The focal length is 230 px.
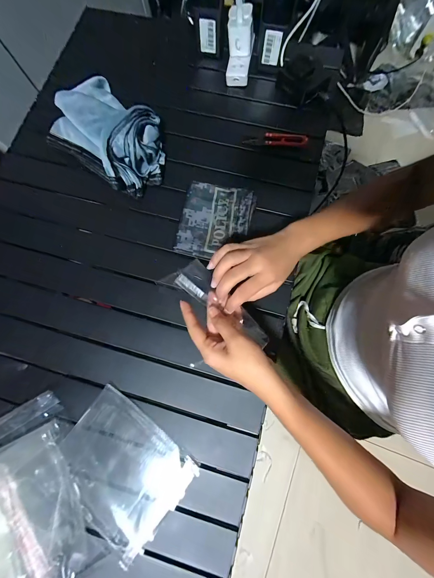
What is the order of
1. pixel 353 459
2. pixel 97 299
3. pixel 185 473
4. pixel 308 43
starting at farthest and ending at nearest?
pixel 308 43, pixel 97 299, pixel 185 473, pixel 353 459

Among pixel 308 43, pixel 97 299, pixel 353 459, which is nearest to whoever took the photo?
pixel 353 459

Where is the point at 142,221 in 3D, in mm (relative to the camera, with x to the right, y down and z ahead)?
(-132, -120, 410)

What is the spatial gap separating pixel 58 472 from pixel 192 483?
0.192 m

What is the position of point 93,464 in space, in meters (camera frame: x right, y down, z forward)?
(-0.177, 0.251, 0.328)

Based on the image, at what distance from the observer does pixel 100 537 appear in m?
0.306

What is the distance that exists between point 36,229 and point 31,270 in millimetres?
76

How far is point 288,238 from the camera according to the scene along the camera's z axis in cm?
30.9

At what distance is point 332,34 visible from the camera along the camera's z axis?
904 mm

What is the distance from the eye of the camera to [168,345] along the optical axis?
0.363 metres

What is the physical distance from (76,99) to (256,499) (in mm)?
1102

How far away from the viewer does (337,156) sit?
34.71 inches

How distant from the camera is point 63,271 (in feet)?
1.294

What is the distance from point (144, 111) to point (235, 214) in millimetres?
236

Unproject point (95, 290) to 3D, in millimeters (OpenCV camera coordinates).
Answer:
(-203, 3, 385)

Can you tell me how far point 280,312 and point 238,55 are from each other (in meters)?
0.498

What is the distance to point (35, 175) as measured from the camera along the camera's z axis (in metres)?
0.433

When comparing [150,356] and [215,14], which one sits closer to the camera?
[150,356]

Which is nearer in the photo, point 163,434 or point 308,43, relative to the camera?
point 163,434

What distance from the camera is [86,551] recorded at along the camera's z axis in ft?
0.980

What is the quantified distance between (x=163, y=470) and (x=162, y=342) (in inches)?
6.96

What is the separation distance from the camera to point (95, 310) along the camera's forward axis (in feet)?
1.230

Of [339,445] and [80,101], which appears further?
[80,101]
